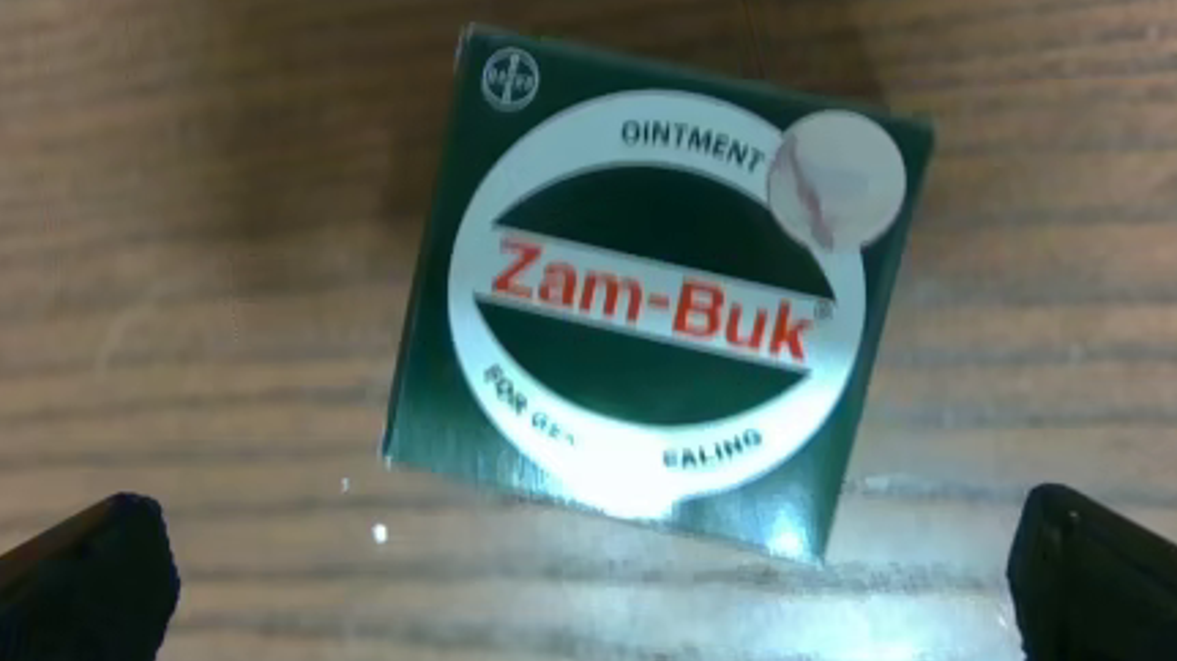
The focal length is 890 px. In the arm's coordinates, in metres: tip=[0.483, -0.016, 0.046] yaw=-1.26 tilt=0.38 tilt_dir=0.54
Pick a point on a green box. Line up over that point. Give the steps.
Green box: pixel (667, 230)
Spot straight below the gripper: (579, 452)
Gap right in the image ≈ 0.011 m
Gap up in the image ≈ 0.031 m
Image right, in the arm's axes = (cos(yaw), sin(yaw)) = (cos(-1.26), sin(-1.26)) = (0.306, -0.952)
Image up, in the arm's axes = (-sin(yaw), cos(yaw)) = (0.952, 0.306)
Move = gap right × image right + gap up × image up = 0.011 × (0.306, -0.952) + 0.031 × (0.952, 0.306) = (0.033, -0.001) m
Goal = tip + move = (0.483, -0.016) + (0.033, -0.001) = (0.516, -0.017) m
Length of the move = √(0.033² + (-0.001)²) = 0.033 m
Lined up before moving (within 0.02 m)? 0.033 ≥ 0.02, so no
